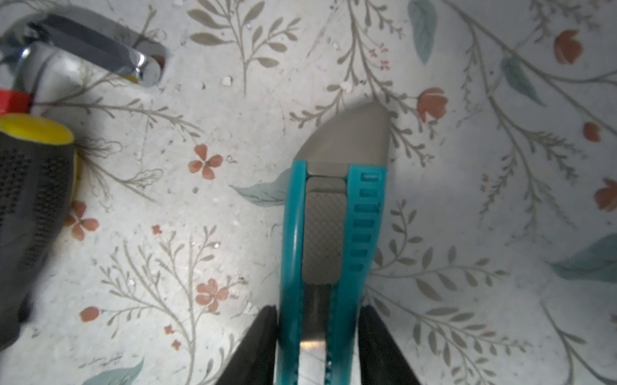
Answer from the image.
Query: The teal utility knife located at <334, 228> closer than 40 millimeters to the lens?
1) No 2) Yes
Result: 1) No
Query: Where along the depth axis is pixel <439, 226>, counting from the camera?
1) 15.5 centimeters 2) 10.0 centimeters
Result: 2) 10.0 centimeters
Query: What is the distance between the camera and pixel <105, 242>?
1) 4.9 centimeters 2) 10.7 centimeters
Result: 2) 10.7 centimeters
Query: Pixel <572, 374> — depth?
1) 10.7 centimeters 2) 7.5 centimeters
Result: 1) 10.7 centimeters
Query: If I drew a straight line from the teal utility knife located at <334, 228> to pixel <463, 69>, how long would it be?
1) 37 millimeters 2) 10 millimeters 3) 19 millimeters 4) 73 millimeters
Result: 4) 73 millimeters
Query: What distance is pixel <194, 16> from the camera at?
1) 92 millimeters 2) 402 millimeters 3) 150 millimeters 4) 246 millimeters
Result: 1) 92 millimeters
